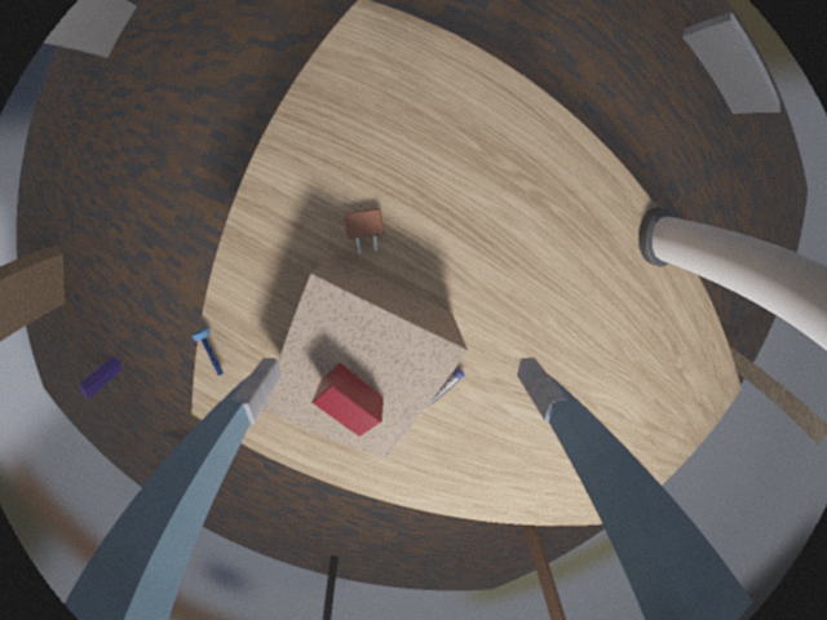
Query: What's the fingertip-to-target distance if the target is the plug? Answer in centimetres.
Result: around 21.8 cm
Query: By how much should the gripper move forward to bring its tips level with the marker? Answer in centimetres.
Result: around 21.1 cm
Query: how far do my fingers have to go to hit the block @ 349,401, each way
Answer in centimetres.
Result: left: 4.5 cm; down: 9.4 cm; forward: 9.6 cm
Query: What vertical correction in the tool frame aligns the tool tip with point 358,239? Answer in centimetres.
Result: up: 2.6 cm
